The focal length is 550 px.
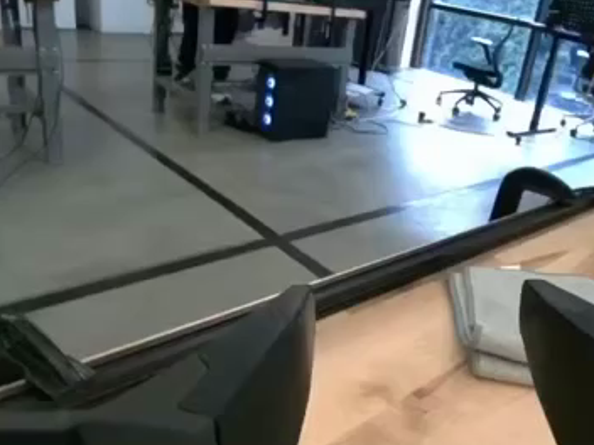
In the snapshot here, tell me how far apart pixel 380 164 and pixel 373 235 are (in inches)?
38.17

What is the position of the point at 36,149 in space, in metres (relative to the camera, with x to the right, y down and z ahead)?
(-1.291, -0.371, 2.901)

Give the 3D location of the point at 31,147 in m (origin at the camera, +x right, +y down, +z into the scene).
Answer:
(-1.322, -0.381, 2.916)

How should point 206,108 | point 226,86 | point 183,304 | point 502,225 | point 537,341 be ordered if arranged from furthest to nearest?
point 226,86 → point 206,108 → point 183,304 → point 502,225 → point 537,341

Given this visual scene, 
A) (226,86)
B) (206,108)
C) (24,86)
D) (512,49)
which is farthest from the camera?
(512,49)

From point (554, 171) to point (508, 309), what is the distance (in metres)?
3.513

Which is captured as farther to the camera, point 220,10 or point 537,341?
point 220,10

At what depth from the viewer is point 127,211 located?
2382 millimetres

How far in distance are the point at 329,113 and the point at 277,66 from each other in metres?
0.498

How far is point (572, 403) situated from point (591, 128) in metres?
4.990

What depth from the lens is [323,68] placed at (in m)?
3.409

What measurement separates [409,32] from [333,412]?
5.647 m

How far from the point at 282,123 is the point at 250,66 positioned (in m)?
0.520

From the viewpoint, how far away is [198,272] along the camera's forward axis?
78.55 inches

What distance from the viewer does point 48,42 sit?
8.161ft

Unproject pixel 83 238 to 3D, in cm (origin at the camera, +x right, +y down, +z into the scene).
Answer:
(-78.5, 5.8, 214.9)

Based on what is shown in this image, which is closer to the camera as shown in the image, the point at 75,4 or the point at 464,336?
the point at 464,336

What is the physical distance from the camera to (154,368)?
1.123ft

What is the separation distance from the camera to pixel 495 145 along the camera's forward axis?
13.011 feet

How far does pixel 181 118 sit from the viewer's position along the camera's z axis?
11.966 ft

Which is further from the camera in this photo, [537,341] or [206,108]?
[206,108]

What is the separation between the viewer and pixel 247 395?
6.7 cm

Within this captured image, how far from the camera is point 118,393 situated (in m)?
0.326
